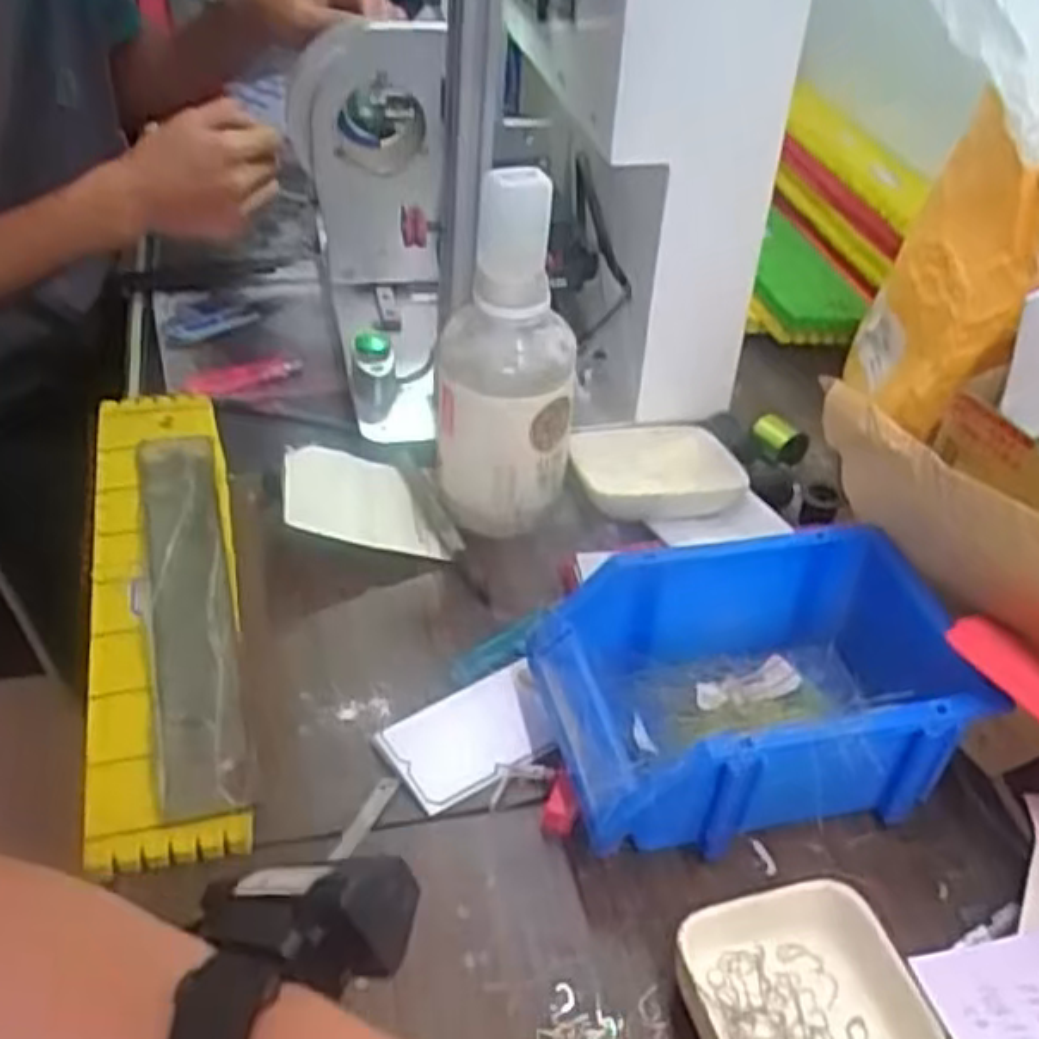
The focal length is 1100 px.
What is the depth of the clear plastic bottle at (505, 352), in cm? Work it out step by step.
Endpoints: (518, 165), (493, 539)
True span ≈ 20.3 cm
Apparent span = √((518 - 493)² + (539 - 165)²) = 375 px
Distance from the camera = focal length · true span / apparent span = 1100 · 20.3 / 375 = 59.5 cm
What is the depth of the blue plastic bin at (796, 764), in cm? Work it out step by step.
Endpoints: (541, 699), (1007, 699)
True span ≈ 21.6 cm
Apparent span = 1007 - 541 = 466 px
Distance from the camera = focal length · true span / apparent span = 1100 · 21.6 / 466 = 51.0 cm
